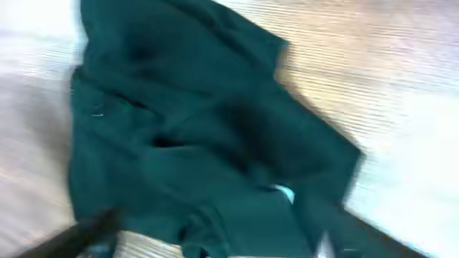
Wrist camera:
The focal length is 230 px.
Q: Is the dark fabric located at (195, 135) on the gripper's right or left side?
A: Left.
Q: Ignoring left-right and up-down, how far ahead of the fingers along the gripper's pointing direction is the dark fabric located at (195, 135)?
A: 10.9 cm.
